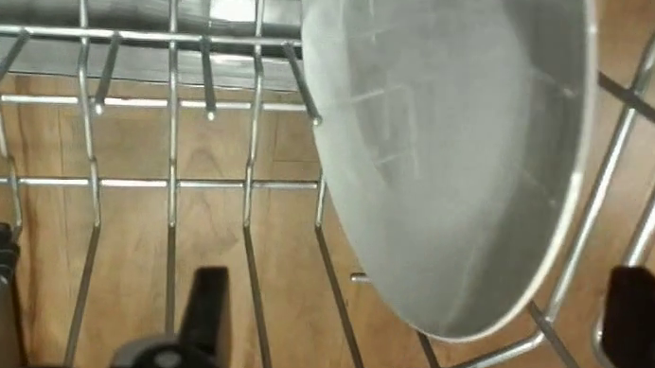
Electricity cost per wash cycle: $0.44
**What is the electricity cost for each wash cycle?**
$0.44

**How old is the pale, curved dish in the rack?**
Can't tell from the photo.

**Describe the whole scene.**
The camera looks down into a metal wire rack with upright prongs, where a smooth, pale dish with a rounded rim leans on the right. A brown wood-look floor shows through the gaps between the wires, and a shiny metallic strip runs along the top. Dark, blurry parts of the gripper poke in near the bottom and right edges.

**between the point near (172, 38) and the point at (518, 131) which is further from camera**
point near (172, 38)

**does the camera sit more than 800 millimeters from the point at (292, 254)**
yes

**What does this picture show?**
A pale grey-white dish rests tilted in a metal wire rack above a wooden floor, with dark gripper parts at the edges of the view.

